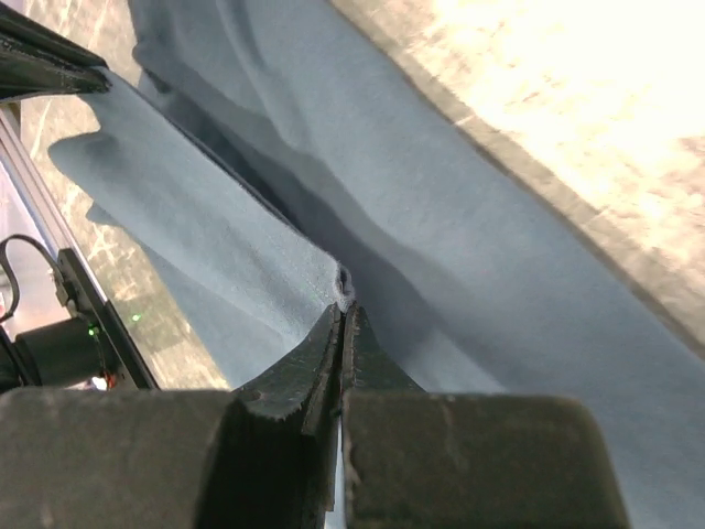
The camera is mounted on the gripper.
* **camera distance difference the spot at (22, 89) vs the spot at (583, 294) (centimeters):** 6.8
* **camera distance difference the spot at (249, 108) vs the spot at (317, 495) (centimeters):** 12.5
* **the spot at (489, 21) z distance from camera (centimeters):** 13.7
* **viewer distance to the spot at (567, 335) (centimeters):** 13.5
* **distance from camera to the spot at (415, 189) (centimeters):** 15.5
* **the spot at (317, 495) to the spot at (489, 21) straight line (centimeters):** 14.2
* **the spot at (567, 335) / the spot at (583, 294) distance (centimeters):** 1.4
